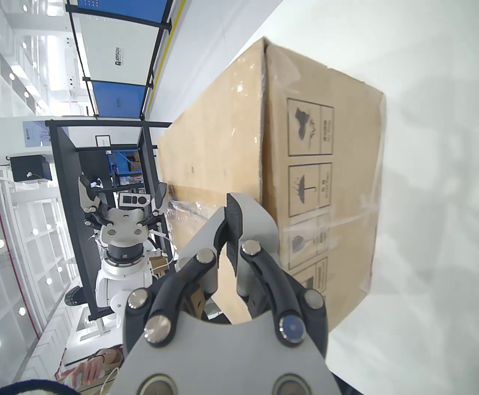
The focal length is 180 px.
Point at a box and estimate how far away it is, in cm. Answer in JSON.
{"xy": [285, 131], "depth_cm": 10.7}
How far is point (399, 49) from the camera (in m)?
0.155
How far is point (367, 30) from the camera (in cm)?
17.3
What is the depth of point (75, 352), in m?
3.299
